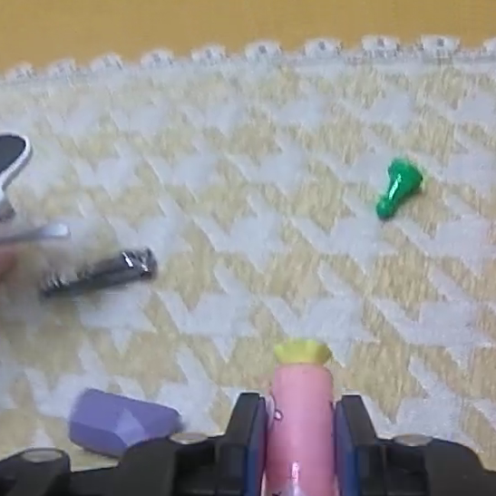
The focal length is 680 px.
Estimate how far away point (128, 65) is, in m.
0.414
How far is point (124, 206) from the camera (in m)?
0.327
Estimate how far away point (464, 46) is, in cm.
37.5
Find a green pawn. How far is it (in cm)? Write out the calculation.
Pixel: (404, 179)
Endpoints: (391, 216), (409, 161)
Size in the image = √((409 - 391)² + (216 - 161)²) = 58 px
True size ≈ 2.6 cm
Distance from the camera = focal length · true size / size in the image = 680 · 2.6 / 58 = 30.5 cm
